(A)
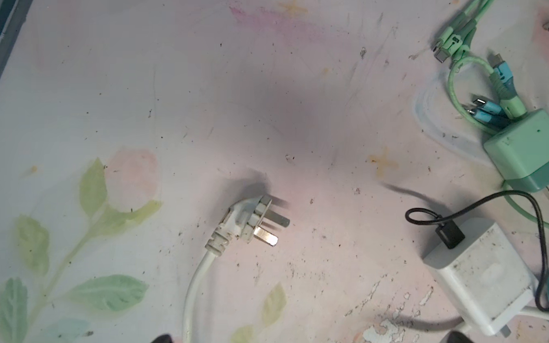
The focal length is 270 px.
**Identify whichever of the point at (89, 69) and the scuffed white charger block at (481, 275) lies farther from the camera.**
point at (89, 69)

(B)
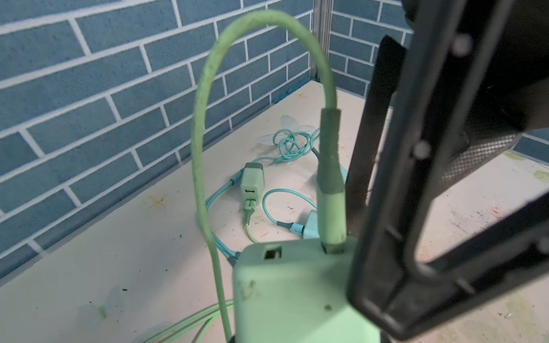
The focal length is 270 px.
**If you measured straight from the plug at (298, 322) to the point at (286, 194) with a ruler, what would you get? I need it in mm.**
350

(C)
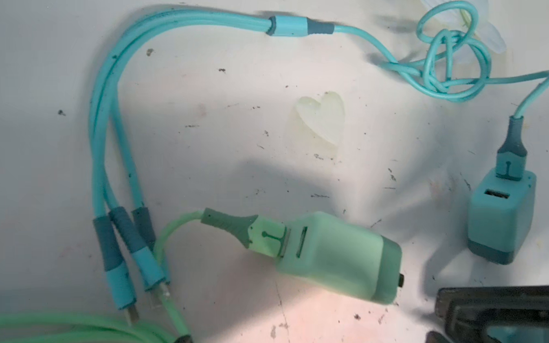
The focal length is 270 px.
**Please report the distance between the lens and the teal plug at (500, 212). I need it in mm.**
148

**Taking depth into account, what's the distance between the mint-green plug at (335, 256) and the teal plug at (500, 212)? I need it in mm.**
120

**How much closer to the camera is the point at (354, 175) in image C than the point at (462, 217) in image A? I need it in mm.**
41

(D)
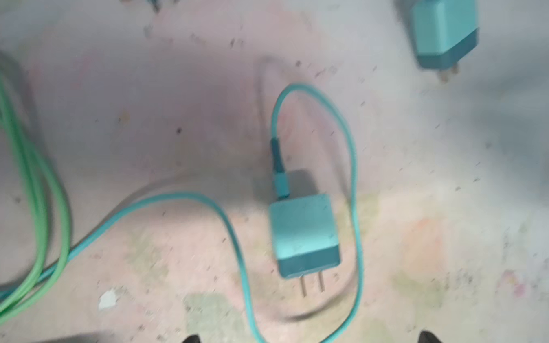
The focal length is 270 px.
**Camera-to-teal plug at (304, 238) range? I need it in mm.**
164

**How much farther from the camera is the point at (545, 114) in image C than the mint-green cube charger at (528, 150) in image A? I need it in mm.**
68

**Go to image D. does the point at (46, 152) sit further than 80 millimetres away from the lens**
Yep.

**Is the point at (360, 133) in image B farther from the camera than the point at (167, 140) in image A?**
Nope.

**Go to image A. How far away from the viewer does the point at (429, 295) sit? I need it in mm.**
200

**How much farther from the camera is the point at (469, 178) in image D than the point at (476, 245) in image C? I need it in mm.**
45

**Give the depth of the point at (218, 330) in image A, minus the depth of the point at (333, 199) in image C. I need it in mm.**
51

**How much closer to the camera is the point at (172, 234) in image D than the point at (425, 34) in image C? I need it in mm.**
33

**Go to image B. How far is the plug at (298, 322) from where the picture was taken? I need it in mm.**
70

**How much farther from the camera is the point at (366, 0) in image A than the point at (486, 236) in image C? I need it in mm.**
67

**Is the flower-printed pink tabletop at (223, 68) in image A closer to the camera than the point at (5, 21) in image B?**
Yep.

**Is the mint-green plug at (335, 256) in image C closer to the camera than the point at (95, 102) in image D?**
Yep.

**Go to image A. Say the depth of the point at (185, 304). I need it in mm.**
209

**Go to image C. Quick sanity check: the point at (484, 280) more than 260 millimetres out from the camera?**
Nope.

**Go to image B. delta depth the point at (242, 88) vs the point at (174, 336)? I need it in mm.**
273

